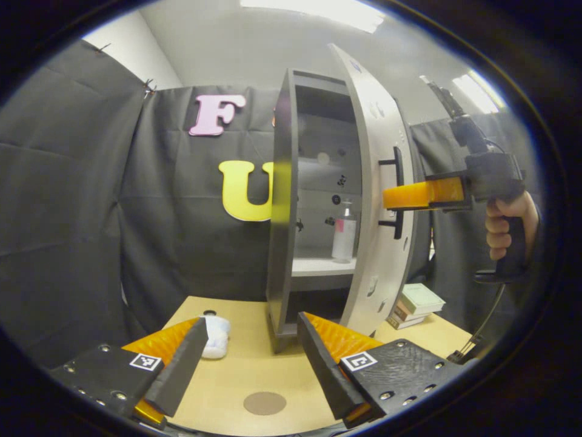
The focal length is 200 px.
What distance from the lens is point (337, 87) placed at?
0.483 metres

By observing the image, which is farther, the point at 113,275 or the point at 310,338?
the point at 113,275

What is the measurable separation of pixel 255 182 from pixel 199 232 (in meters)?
0.382

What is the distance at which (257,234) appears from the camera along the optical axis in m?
0.882

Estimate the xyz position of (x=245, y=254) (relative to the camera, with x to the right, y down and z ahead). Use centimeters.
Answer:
(-21.1, 19.3, 87.4)

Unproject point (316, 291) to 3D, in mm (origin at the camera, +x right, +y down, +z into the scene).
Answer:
(116, 333, 735)

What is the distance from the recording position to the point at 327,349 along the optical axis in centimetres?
9.2

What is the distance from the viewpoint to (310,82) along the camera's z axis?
1.519ft

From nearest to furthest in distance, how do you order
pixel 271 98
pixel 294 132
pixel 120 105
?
1. pixel 294 132
2. pixel 120 105
3. pixel 271 98

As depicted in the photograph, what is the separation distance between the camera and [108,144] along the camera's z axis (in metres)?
0.535

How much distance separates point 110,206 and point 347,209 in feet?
3.256

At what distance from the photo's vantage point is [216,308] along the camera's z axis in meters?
0.743

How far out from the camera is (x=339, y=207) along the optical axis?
2.615 ft

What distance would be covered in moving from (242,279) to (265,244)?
0.751 feet

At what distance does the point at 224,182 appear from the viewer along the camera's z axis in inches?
33.66

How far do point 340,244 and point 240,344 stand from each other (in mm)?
507

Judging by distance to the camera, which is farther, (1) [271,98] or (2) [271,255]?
(1) [271,98]

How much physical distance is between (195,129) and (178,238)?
66.1 cm

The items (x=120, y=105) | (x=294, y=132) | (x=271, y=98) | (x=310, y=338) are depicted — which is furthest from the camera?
(x=271, y=98)

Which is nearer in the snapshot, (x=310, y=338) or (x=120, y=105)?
(x=310, y=338)

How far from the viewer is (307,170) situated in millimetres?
761

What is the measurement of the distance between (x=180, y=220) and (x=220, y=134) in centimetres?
54.4

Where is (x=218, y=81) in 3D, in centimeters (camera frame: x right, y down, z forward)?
(-73.8, -187.9, 163.2)
